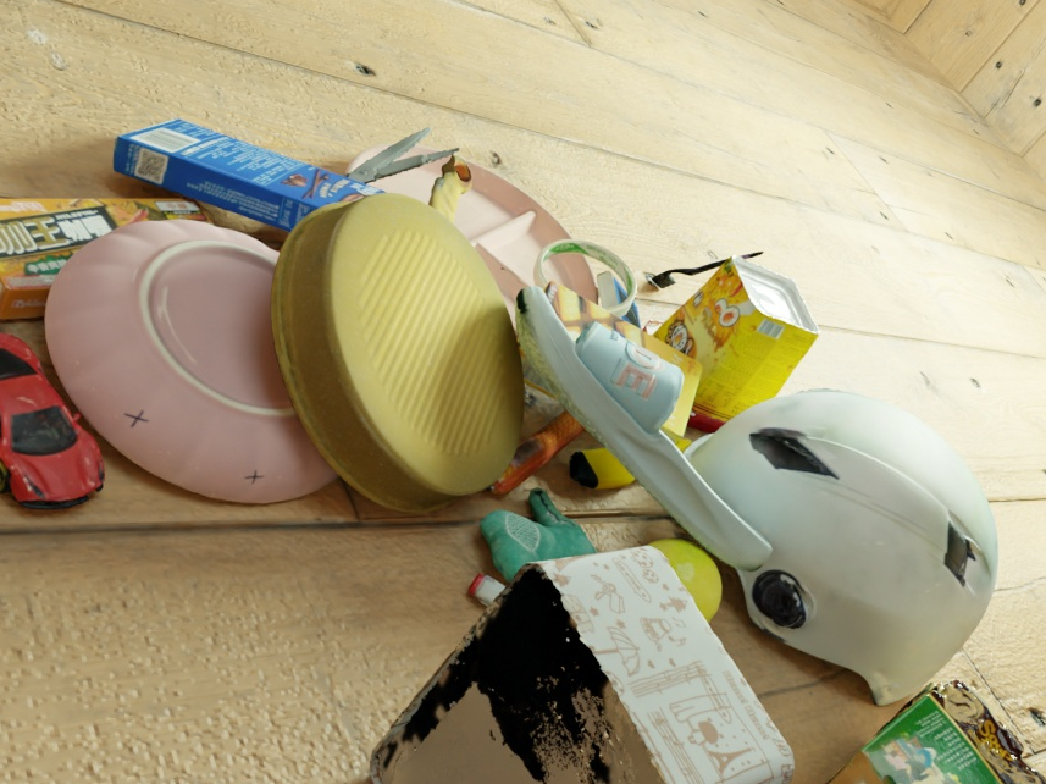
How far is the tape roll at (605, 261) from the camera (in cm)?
91.7
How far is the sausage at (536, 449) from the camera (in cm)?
79.8
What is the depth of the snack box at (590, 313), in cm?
84.4
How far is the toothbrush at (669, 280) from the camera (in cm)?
101.1
